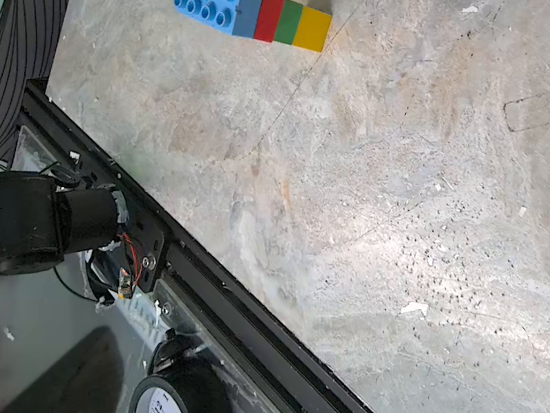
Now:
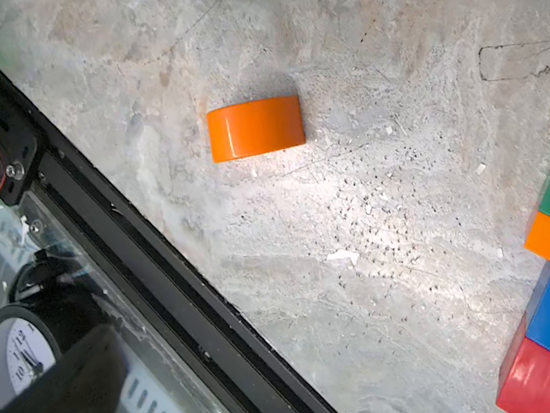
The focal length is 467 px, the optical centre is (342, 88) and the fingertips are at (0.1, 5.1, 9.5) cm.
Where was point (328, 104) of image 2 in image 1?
[385, 171]
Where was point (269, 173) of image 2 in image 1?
[344, 239]
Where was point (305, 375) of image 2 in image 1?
out of view
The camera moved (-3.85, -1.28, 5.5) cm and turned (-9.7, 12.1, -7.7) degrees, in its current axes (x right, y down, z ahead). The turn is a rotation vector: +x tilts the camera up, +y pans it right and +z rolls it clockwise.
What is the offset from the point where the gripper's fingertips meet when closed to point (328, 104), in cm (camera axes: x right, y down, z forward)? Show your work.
Match in image 1: (385, 171)
Lens distortion: small
Corrected for the turn = (385, 171) rotated by (9.7, -12.1, 7.7) degrees = (280, 90)
Disparity in x = 280 - 328 = -48 px
Pixels from centre = 280 - 342 = -62 px
Depth = (focal length · move right - pixels from centre · move ahead) / disparity = (467 · (-3.85) - (-62) · 5.5) / (-48) = (-1797.95 - (-341)) / (-48) = -1456.95 / (-48) = 30.4 cm
Right of the camera = (x - centre x) · depth / focal length = (328 - 342) · 30.4 / 467 = -0.9 cm
Down from the camera = (y - centre y) · depth / focal length = (104 - 88) · 30.4 / 467 = 1.0 cm
From the fingertips = (right, down, depth) - fingertips = (-0.9, 1.0, 30.4) - (0.1, 5.1, 9.5) = (-1.0, -4.1, 20.9) cm
Between the fingers? no
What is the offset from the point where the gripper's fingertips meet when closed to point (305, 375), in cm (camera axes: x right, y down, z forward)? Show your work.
Match in image 1: out of view, so can't triangulate
Estimated depth ≈ 31.5 cm
Right of the camera ≈ -2.5 cm
Down from the camera ≈ 18.1 cm
From the fingertips = (right, down, depth) - fingertips = (-2.5, 18.1, 31.5) - (0.1, 5.1, 9.5) = (-2.6, 13.0, 22.0) cm
Between the fingers? no
